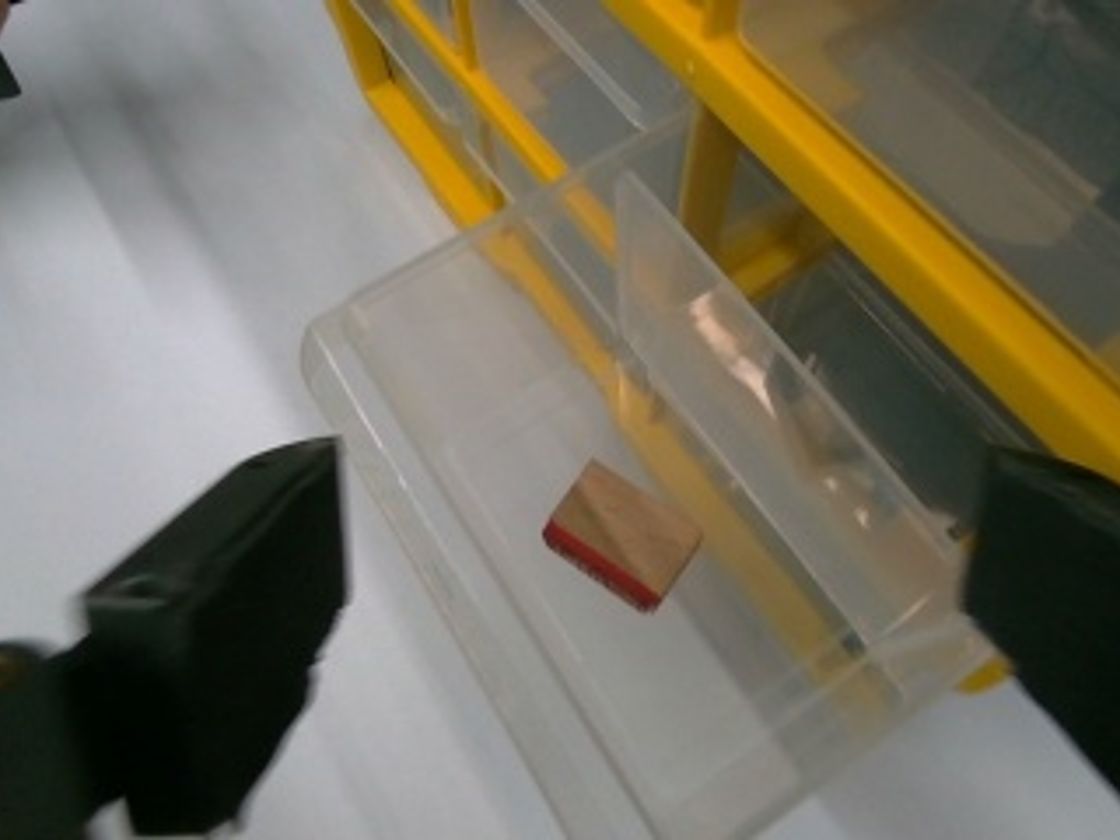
What's the overall length of the small wooden block?
Answer:
approx. 3.4 cm
What distance separates the organiser located at (516,393) from the camera?
Answer:
approx. 21.8 cm
Give your best guess for how wide the small wooden block is.
Answer:
approx. 2.4 cm
please estimate depth for the small wooden block
Answer:
approx. 19.2 cm
